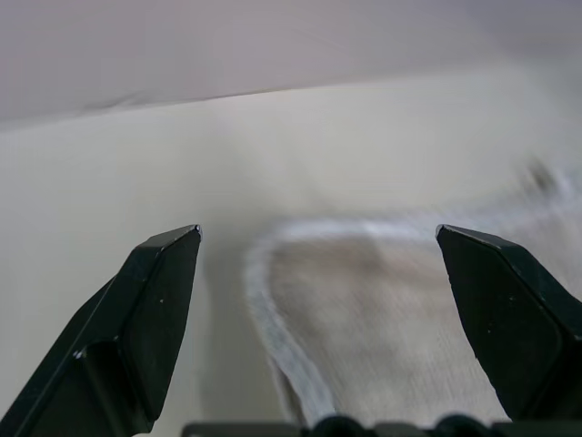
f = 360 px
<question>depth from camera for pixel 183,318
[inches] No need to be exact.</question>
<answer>about 3 in</answer>
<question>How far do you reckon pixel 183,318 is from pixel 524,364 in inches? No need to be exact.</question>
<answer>about 3 in</answer>
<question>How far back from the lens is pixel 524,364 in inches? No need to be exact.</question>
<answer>about 3 in</answer>
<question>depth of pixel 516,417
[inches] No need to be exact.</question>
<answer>about 3 in</answer>
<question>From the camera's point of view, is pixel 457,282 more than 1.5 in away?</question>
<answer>yes</answer>
